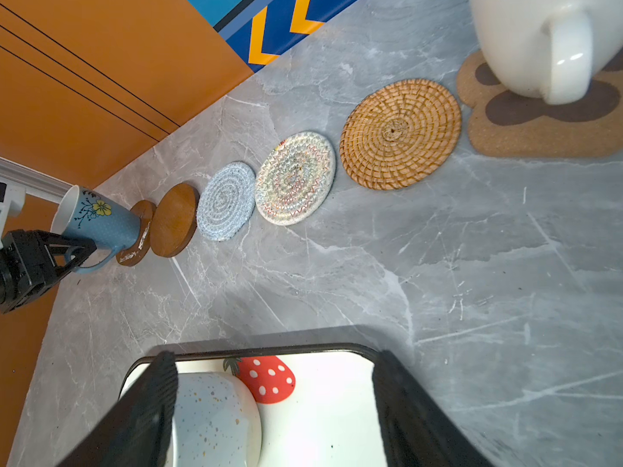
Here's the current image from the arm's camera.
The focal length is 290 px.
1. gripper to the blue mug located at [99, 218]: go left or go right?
left
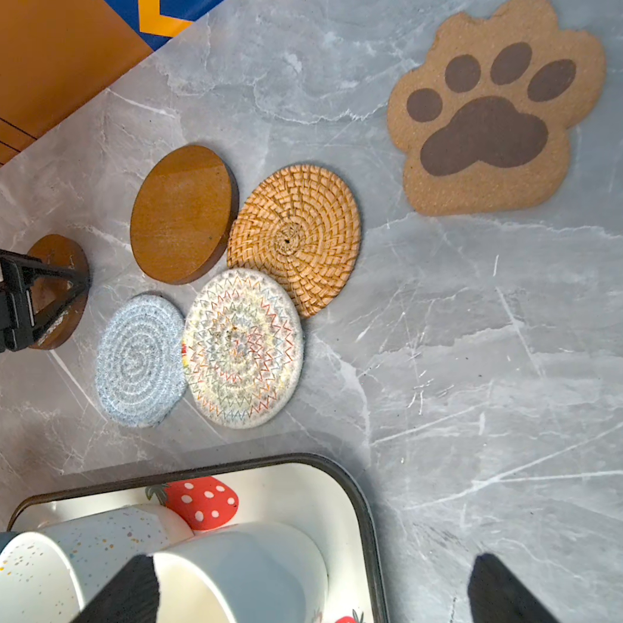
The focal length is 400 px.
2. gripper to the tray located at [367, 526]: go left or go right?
right
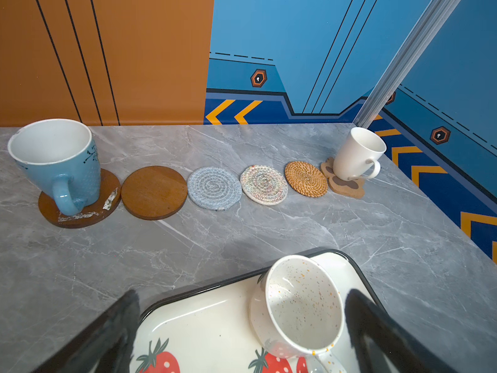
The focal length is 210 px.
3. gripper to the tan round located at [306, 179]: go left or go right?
right
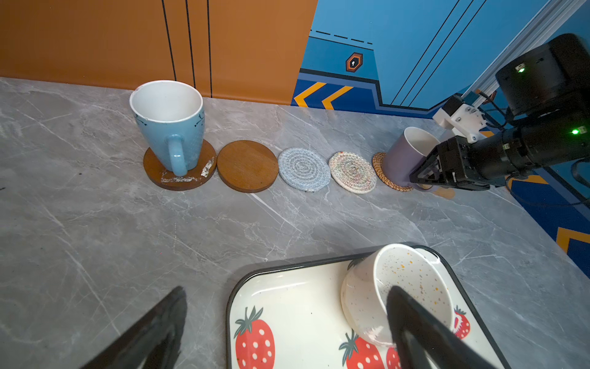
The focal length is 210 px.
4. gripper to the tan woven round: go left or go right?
right
